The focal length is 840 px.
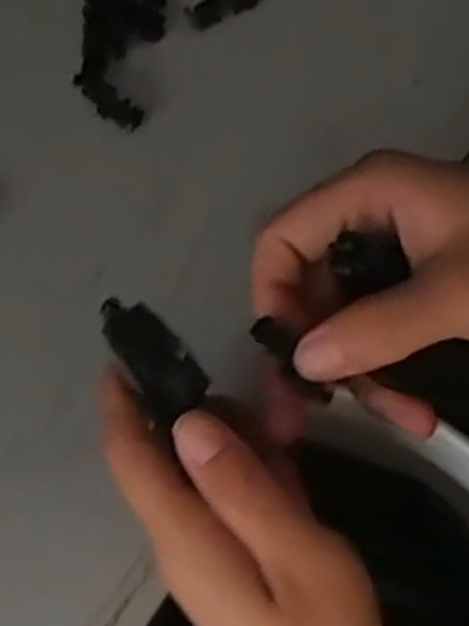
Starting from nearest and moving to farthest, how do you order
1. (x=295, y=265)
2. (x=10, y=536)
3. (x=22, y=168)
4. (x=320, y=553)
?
1. (x=320, y=553)
2. (x=295, y=265)
3. (x=10, y=536)
4. (x=22, y=168)

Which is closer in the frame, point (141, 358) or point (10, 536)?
point (141, 358)

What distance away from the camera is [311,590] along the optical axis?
8.89 inches

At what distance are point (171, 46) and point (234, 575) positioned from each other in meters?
0.253

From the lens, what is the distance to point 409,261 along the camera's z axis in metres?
0.255

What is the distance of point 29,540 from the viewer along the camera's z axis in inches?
12.08

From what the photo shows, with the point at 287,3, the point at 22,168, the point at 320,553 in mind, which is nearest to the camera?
the point at 320,553

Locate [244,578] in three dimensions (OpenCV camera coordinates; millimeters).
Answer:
(3, 75, 231)

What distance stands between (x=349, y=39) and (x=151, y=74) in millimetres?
93

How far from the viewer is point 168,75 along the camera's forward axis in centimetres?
38.7

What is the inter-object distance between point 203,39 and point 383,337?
21.1 centimetres

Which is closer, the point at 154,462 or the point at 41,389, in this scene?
the point at 154,462

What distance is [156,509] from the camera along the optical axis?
247mm

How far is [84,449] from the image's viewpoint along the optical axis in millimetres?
321

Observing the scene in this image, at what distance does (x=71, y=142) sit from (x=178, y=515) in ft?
0.625

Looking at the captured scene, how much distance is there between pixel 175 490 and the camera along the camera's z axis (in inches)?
9.71

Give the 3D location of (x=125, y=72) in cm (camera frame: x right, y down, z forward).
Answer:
(-4.8, -10.4, 38.7)

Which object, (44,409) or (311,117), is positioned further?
(311,117)

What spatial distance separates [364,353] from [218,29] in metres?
0.216

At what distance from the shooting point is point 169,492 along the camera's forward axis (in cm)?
24.7

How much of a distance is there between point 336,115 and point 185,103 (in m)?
0.066

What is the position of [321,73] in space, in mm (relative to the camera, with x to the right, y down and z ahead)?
(38, -104, 393)

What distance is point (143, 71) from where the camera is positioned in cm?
38.8
